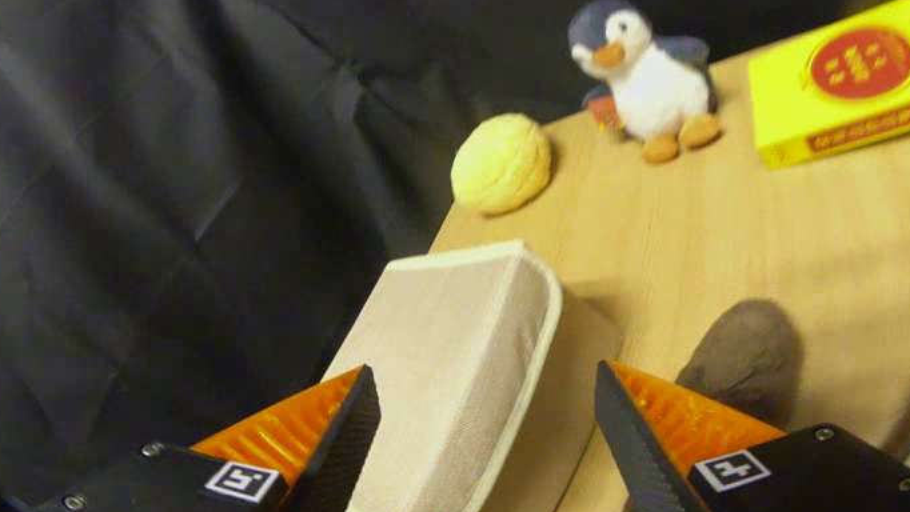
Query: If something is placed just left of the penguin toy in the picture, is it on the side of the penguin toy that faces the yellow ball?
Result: yes
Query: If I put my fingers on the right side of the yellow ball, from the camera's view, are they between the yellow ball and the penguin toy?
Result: yes
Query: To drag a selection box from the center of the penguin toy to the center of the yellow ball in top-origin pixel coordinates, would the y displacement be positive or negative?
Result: positive
